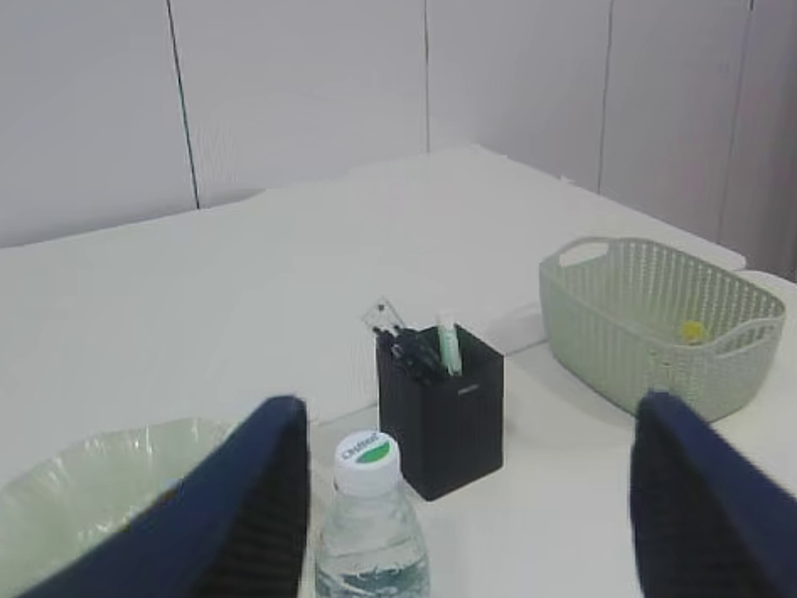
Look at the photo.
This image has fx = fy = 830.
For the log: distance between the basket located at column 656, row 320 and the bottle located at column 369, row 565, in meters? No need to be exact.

0.52 meters

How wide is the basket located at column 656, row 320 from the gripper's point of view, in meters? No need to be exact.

0.21 meters

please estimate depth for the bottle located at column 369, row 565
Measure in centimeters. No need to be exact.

41 centimeters

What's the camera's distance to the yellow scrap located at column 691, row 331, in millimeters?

806 millimeters

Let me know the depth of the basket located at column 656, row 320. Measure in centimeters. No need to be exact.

86 centimeters

